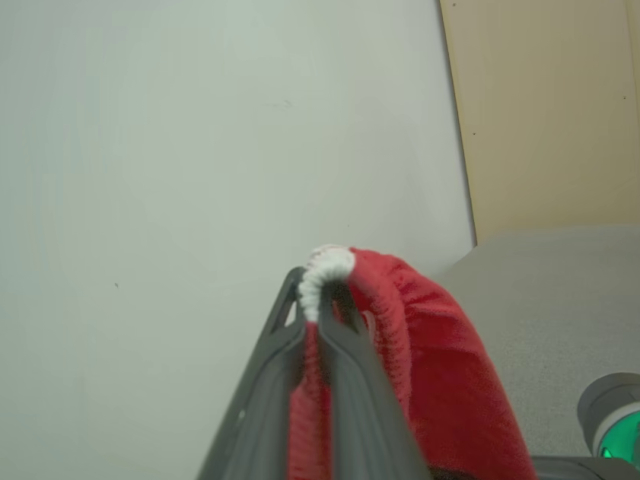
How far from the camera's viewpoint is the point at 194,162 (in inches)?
22.67

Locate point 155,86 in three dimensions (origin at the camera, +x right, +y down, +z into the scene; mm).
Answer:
(-237, -222, 526)

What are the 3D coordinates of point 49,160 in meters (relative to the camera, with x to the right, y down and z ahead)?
(-0.320, -0.095, 0.421)

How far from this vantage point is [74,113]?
1.450ft

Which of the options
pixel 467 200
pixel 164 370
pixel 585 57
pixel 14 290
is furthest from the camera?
pixel 467 200

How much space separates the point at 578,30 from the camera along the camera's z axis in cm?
99.4

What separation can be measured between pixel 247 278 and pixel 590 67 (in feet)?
3.509

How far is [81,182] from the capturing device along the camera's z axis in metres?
0.449

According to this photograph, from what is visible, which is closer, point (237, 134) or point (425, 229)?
point (237, 134)

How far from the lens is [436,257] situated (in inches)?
47.10

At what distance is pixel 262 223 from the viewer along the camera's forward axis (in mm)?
682

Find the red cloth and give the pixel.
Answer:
(452, 375)

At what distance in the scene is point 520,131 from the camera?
1.139 metres

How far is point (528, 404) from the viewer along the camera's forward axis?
45.2 centimetres

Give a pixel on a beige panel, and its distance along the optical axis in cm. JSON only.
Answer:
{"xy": [581, 93], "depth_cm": 102.9}

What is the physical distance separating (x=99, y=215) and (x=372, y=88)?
76.5 cm

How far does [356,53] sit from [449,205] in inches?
24.76

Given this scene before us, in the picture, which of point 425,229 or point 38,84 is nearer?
point 38,84

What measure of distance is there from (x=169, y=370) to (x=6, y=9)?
19.14 inches
